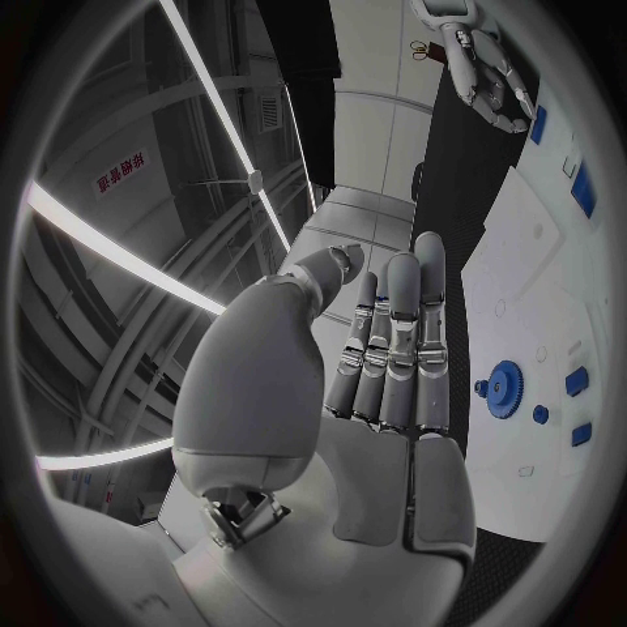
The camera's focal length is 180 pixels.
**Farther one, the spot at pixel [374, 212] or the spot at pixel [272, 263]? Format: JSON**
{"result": "spot at pixel [272, 263]"}

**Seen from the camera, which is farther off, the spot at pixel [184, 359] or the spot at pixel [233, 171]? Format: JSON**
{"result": "spot at pixel [233, 171]"}

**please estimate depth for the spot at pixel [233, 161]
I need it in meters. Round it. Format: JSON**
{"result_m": 2.4}

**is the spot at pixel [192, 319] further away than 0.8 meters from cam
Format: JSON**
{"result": true}

